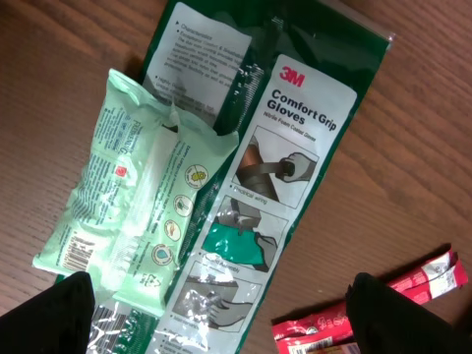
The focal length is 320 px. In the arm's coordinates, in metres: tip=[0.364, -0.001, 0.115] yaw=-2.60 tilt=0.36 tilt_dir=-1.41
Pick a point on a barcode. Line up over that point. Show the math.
Barcode: pixel (80, 252)
Spot straight below the gripper: (194, 210)
Gap right in the image ≈ -0.066 m
Gap up in the image ≈ -0.021 m
Image right, in the arm's axes = (cos(yaw), sin(yaw)) = (cos(-2.60), sin(-2.60)) = (-0.857, -0.516)
Image up, in the arm's axes = (-sin(yaw), cos(yaw)) = (0.516, -0.857)
Move = gap right × image right + gap up × image up = -0.066 × (-0.857, -0.516) + (-0.021) × (0.516, -0.857) = (0.046, 0.052) m
Target = tip + move = (0.364, -0.001) + (0.046, 0.052) = (0.410, 0.051) m
Length of the move = √(0.046² + 0.052²) = 0.069 m
Lined up already (within 0.02 m)? 0.069 ≥ 0.02, so no
